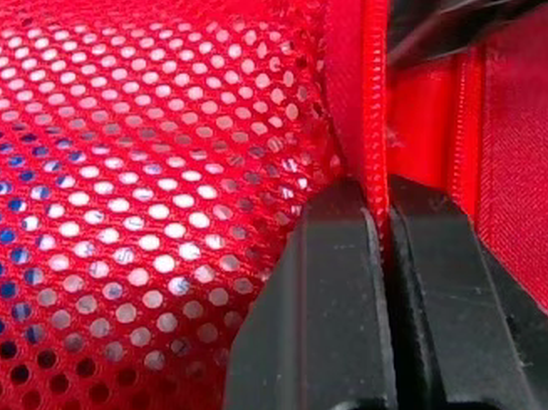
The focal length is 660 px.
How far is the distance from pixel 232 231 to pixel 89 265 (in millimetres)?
21

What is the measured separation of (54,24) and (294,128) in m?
0.05

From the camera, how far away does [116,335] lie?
0.09 m

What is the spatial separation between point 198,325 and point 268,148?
32mm

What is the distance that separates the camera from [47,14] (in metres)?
0.13

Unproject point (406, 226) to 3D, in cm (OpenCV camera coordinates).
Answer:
(1.5, 0.2, 7.2)

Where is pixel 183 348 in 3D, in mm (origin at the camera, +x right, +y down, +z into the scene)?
(-12, 19, 93)

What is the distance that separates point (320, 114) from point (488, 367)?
61 millimetres

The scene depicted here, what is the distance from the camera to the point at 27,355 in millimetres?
92

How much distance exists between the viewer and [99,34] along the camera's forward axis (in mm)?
126

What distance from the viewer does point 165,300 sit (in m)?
0.10

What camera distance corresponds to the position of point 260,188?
0.11 metres

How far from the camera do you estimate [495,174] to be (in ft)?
0.40

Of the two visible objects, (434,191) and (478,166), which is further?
(478,166)

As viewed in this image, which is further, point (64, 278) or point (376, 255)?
point (64, 278)

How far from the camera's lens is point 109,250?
0.10m

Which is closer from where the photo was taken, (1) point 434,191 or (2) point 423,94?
(1) point 434,191

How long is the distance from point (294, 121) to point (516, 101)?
0.164 ft

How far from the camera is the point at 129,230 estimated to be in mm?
101

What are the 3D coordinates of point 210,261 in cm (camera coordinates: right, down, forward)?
(-0.9, 0.8, 9.8)
